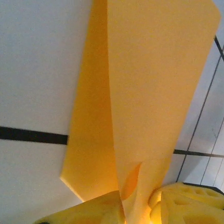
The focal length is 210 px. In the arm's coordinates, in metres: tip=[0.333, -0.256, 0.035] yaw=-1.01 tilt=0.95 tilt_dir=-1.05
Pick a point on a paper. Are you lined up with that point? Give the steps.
Paper: at (145, 98)
Where the gripper would land if it went straight down: (105, 180)
Gap right in the image: about 0.033 m
Gap up in the image: about 0.034 m
Image right, in the arm's axes = (cos(yaw), sin(yaw)) = (cos(-1.01), sin(-1.01)) = (0.532, -0.847)
Image up, in the arm's axes = (-sin(yaw), cos(yaw)) = (0.847, 0.532)
Move = gap right * image right + gap up * image up = 0.033 * (0.532, -0.847) + 0.034 * (0.847, 0.532) = (0.046, -0.010) m
Target = tip + move = (0.333, -0.256) + (0.046, -0.010) = (0.379, -0.266) m
Distance to move = sqrt(0.046^2 + (-0.010)^2) = 0.047 m
Lined up (within 0.02 m)? 0.047 >= 0.02, so no
